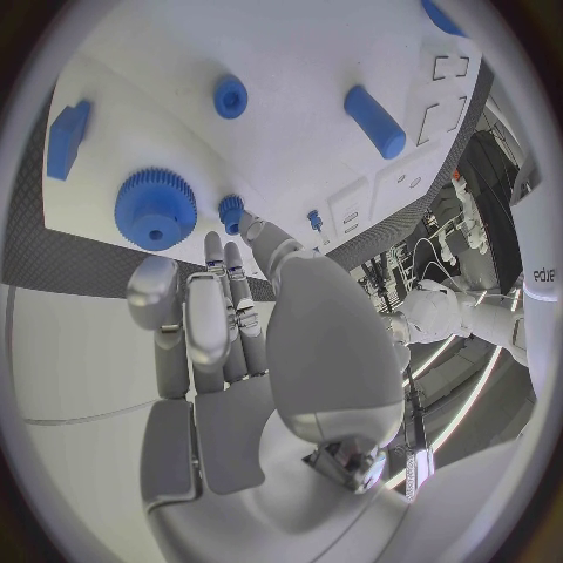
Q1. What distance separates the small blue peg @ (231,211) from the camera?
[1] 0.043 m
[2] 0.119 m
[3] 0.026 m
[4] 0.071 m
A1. [2] 0.119 m

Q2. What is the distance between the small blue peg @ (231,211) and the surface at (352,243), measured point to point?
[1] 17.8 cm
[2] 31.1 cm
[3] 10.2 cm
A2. [2] 31.1 cm

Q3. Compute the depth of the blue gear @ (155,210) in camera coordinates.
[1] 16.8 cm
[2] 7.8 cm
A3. [2] 7.8 cm

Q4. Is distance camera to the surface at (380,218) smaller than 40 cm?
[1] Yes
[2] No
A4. [1] Yes

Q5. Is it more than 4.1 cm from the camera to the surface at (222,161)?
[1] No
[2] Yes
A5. [2] Yes

